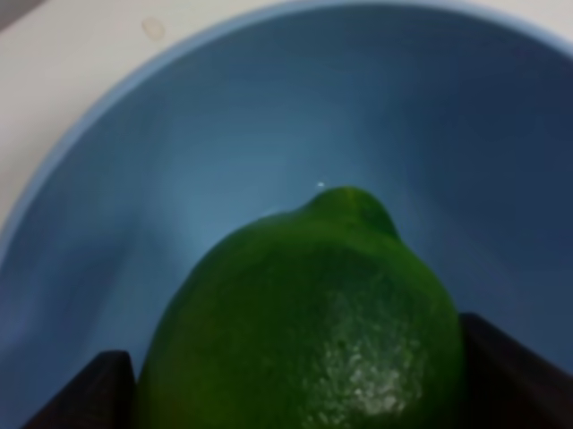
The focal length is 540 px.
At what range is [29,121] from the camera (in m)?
0.240

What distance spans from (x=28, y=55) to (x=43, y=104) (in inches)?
0.93

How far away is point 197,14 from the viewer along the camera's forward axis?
9.84 inches

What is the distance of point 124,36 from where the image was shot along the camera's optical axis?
0.806 feet

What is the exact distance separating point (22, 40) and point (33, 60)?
1.1cm

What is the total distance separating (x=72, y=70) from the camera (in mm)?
243

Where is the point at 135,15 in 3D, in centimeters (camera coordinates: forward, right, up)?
(24.8, -6.8, 8.8)

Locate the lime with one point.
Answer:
(313, 332)

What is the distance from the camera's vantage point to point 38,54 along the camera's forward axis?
244mm

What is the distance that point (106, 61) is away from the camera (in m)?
0.244

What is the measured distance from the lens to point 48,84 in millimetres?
242

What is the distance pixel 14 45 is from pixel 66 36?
0.076 ft

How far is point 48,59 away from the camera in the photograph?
0.243m

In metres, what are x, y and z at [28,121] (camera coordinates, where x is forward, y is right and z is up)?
(0.240, -0.112, 0.039)
